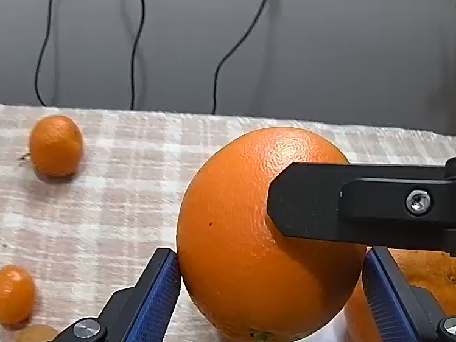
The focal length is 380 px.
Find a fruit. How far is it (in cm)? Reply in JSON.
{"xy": [264, 286], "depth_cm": 9.8}
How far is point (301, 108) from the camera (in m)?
0.552
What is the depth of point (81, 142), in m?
0.214
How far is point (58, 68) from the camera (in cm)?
41.5
